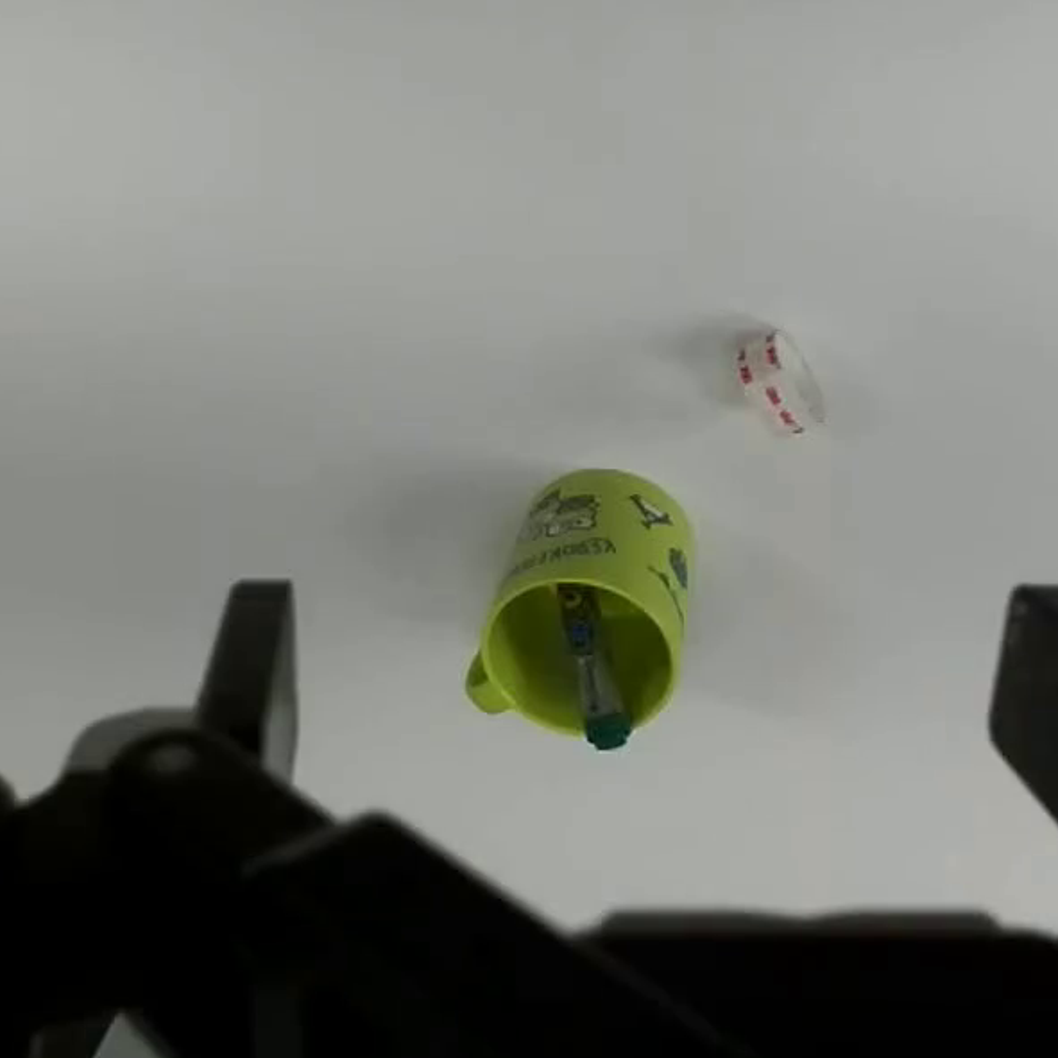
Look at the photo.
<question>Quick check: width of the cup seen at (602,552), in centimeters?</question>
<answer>7.9 cm</answer>
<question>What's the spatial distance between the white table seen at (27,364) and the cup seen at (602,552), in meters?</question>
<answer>0.318 m</answer>
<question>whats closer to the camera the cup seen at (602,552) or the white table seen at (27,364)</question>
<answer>the cup</answer>
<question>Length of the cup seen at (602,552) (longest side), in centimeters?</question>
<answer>12.4 cm</answer>
